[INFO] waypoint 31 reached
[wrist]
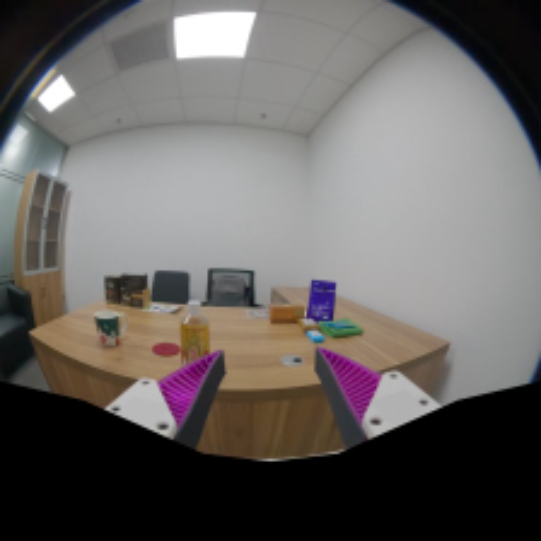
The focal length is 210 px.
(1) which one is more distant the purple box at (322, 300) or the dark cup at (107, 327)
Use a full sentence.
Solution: Of the purple box at (322, 300) and the dark cup at (107, 327), the one farther from the camera is the purple box.
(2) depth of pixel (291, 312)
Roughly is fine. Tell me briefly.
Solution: The camera's distance to pixel (291, 312) comes out to 0.91 meters.
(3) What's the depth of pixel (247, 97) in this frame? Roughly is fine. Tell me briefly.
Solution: In camera coordinates, pixel (247, 97) has a depth of 1.54 meters.
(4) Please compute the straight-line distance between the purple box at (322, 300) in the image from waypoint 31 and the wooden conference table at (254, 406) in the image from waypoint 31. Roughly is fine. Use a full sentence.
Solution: As the crow flies, the purple box at (322, 300) in the image from waypoint 31 to the wooden conference table at (254, 406) in the image from waypoint 31 is 0.61 meters.
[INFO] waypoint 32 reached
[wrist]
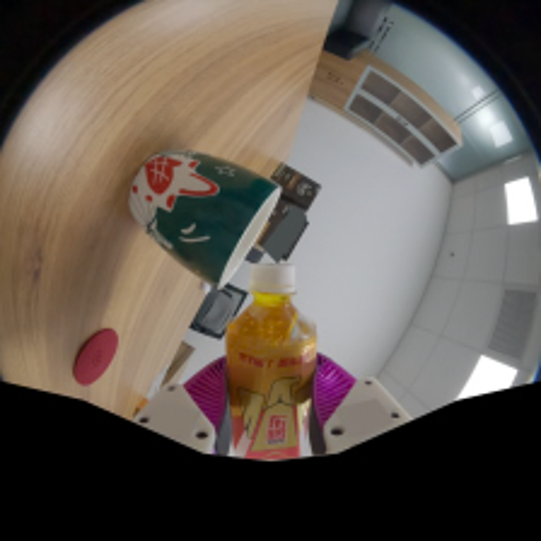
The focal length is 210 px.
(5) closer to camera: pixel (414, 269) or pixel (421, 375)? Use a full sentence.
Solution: Looking at pixel (414, 269) and pixel (421, 375), the camera sits closer to pixel (421, 375).
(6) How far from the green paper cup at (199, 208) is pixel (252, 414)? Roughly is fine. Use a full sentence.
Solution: As the crow flies, pixel (252, 414) to the green paper cup at (199, 208) is 0.12 meters.
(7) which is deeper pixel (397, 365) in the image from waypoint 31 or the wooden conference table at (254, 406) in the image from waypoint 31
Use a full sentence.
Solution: Between pixel (397, 365) in the image from waypoint 31 and the wooden conference table at (254, 406) in the image from waypoint 31, the more distant from the lens is pixel (397, 365) in the image from waypoint 31.
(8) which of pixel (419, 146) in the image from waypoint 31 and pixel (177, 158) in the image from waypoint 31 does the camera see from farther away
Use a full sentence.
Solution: When pixel (419, 146) in the image from waypoint 31 and pixel (177, 158) in the image from waypoint 31 are compared by camera distance, the farther is pixel (177, 158) in the image from waypoint 31.
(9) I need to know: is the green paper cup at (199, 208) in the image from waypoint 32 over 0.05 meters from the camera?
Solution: yes
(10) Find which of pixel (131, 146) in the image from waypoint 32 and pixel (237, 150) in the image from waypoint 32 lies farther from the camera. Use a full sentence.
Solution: Seen from the camera, of pixel (131, 146) in the image from waypoint 32 and pixel (237, 150) in the image from waypoint 32 the further one is pixel (237, 150) in the image from waypoint 32.
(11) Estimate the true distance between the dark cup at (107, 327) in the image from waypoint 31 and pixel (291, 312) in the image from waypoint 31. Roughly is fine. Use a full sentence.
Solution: The dark cup at (107, 327) in the image from waypoint 31 and pixel (291, 312) in the image from waypoint 31 sit about 0.72 meters from each other.
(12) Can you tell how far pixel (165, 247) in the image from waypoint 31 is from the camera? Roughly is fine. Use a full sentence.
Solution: Pixel (165, 247) in the image from waypoint 31 sits 1.95 meters from the camera.
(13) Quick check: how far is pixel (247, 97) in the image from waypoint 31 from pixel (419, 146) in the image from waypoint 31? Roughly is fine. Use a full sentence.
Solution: The segment joining pixel (247, 97) in the image from waypoint 31 and pixel (419, 146) in the image from waypoint 31 has a length of 1.66 meters.
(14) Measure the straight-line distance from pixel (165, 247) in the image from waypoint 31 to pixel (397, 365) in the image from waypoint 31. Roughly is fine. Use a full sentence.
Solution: The vector from pixel (165, 247) in the image from waypoint 31 to pixel (397, 365) in the image from waypoint 31 has a length of 2.12 meters.
